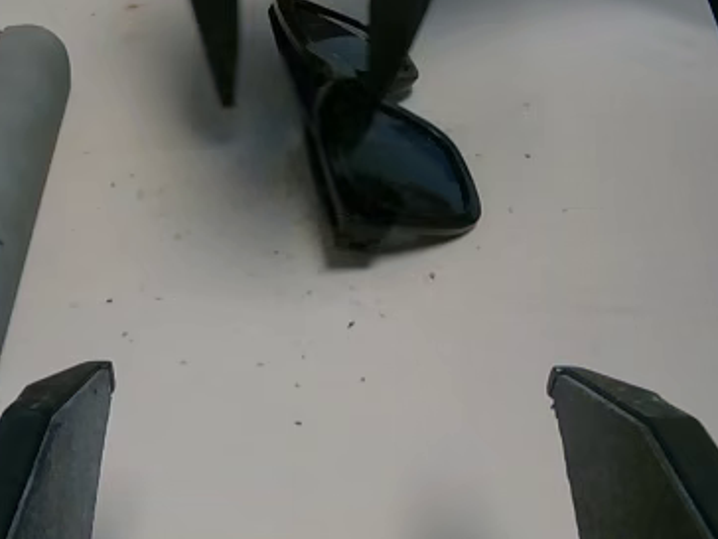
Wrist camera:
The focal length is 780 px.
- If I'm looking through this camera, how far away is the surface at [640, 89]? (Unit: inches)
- ~11.5 in
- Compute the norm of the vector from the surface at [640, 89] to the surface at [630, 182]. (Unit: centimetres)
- ~5.7 cm
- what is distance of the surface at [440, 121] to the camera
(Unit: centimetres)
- ~27.5 cm
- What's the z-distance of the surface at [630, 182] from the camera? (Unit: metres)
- ~0.251 m
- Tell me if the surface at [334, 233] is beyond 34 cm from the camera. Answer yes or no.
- No
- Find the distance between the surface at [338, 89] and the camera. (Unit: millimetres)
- ~243 mm
